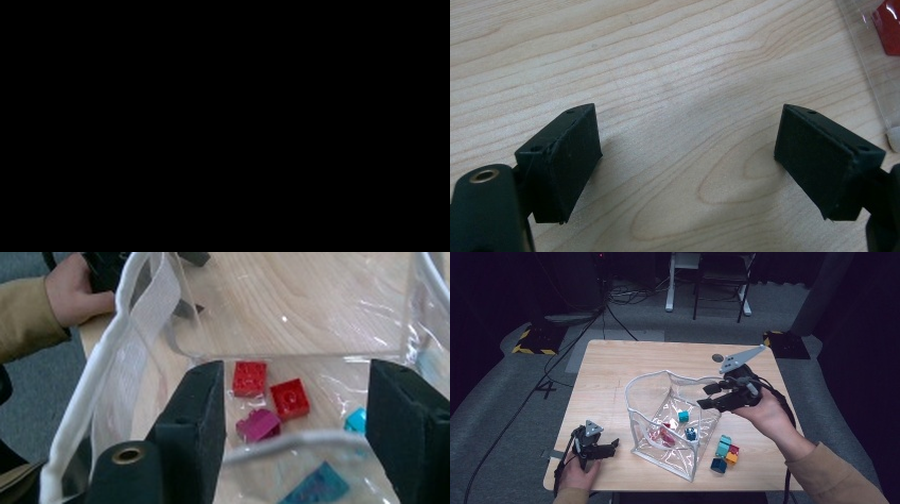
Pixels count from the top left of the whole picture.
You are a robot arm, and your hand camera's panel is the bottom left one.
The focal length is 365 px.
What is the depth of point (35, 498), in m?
0.418
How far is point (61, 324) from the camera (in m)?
0.401
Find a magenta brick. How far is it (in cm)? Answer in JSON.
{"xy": [260, 423], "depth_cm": 32.3}
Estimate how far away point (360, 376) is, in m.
0.369
